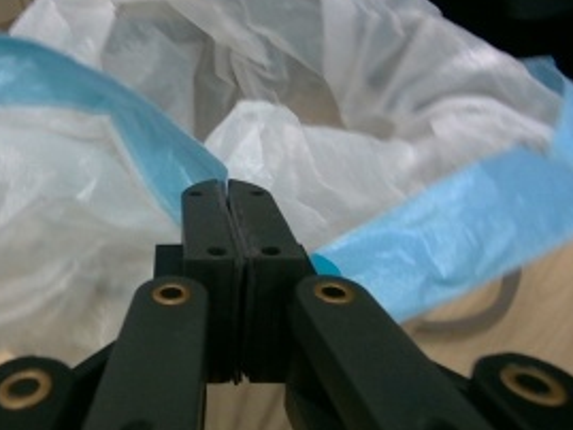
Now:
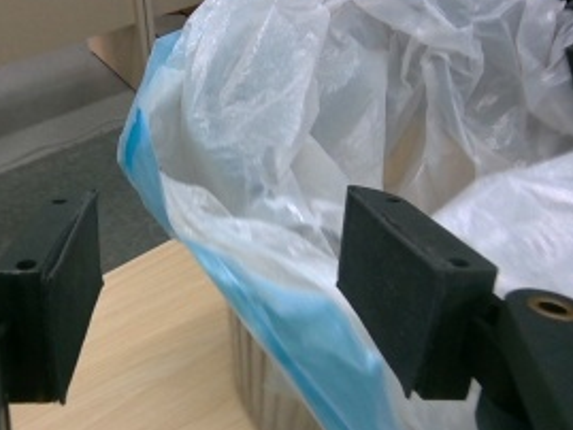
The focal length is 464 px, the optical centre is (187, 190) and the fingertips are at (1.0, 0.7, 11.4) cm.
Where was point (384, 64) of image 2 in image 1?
[195, 58]
